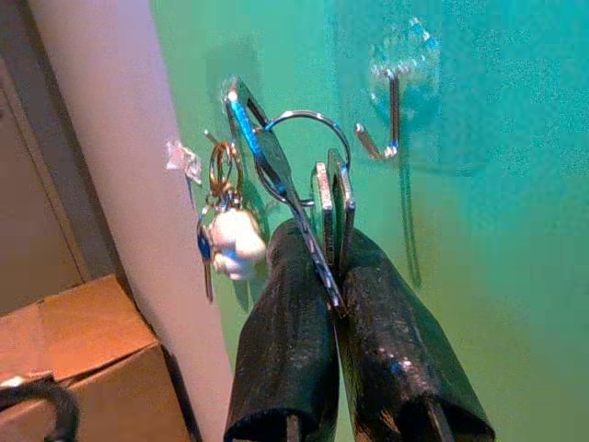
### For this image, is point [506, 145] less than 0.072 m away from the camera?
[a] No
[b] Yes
[a]

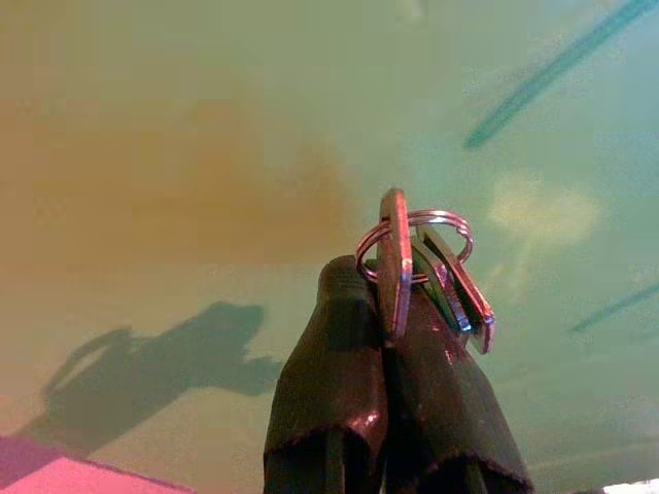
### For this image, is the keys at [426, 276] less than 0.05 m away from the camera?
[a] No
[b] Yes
[a]

